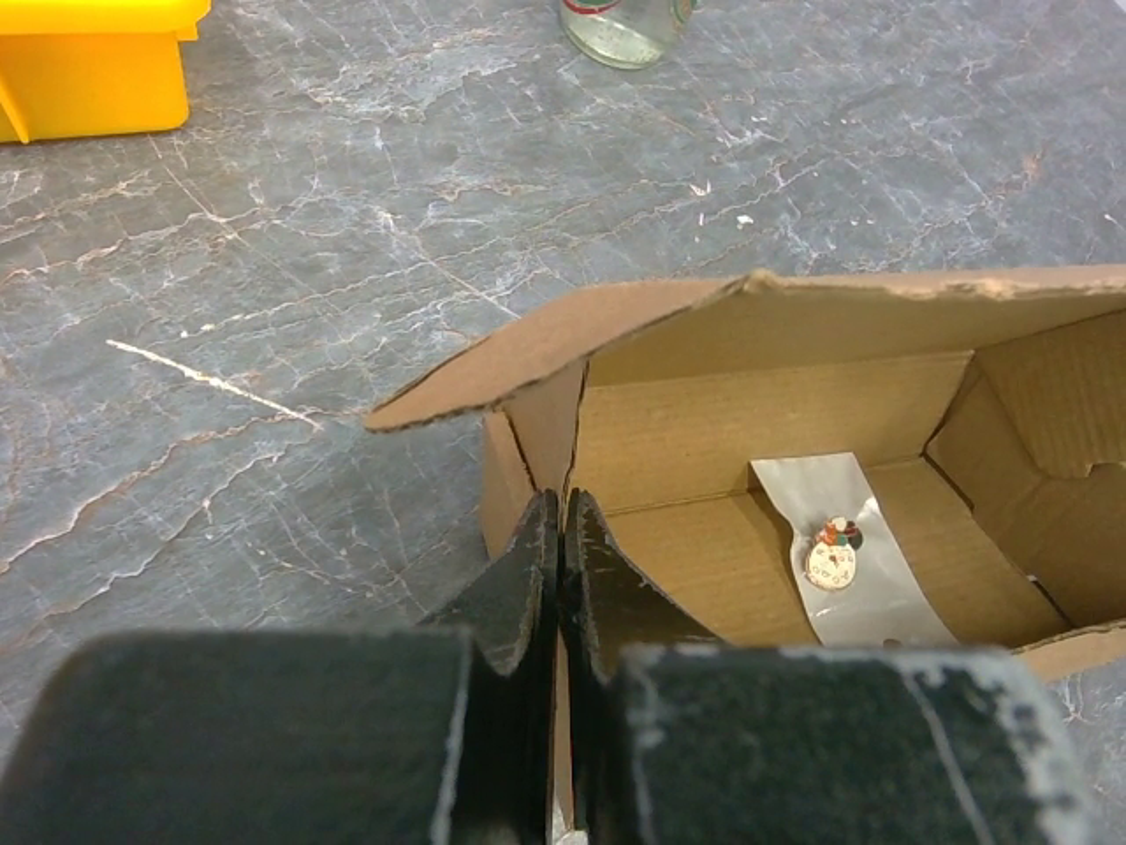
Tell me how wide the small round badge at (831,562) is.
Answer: 15mm
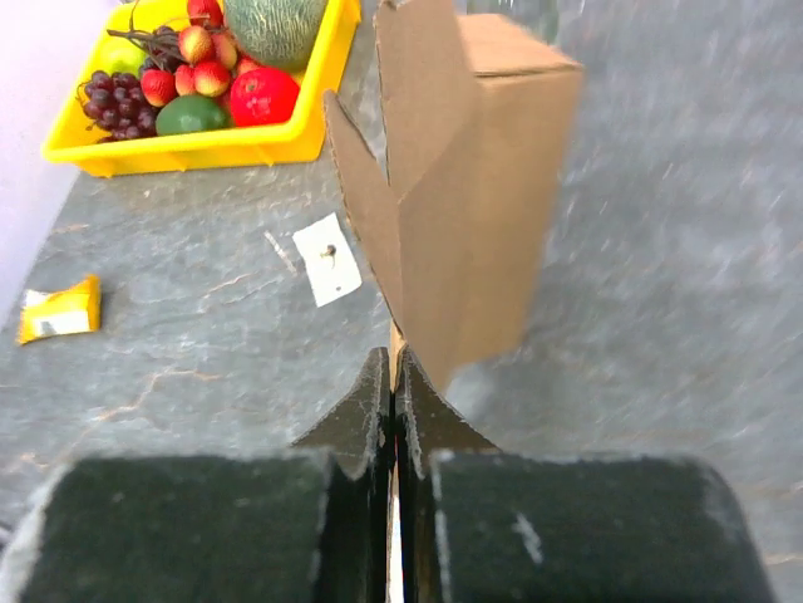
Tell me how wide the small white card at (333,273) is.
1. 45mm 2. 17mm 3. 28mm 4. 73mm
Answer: 1
